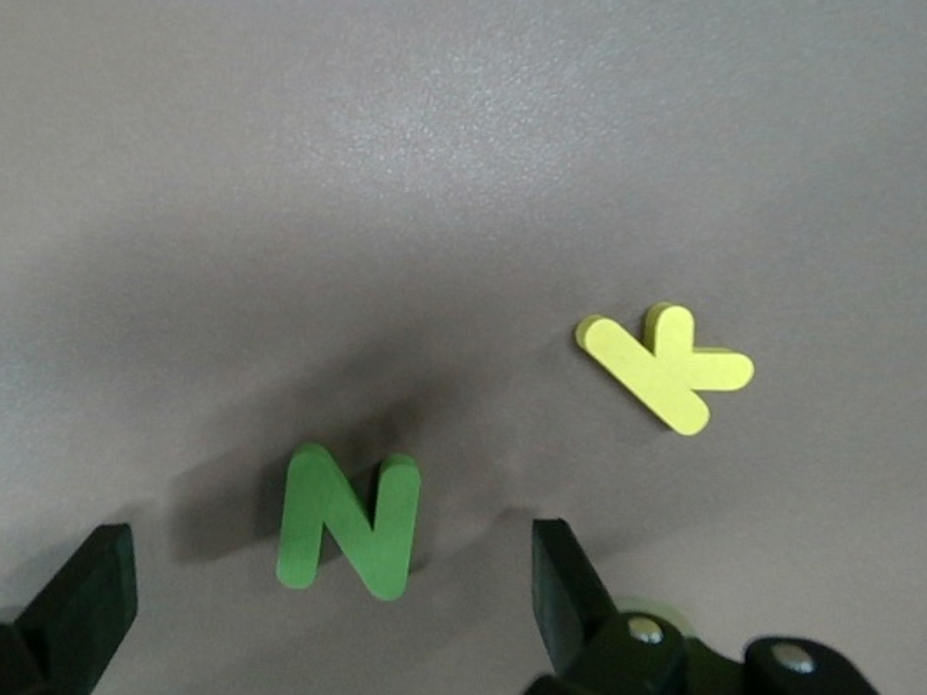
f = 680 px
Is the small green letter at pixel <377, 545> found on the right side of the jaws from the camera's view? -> Yes.
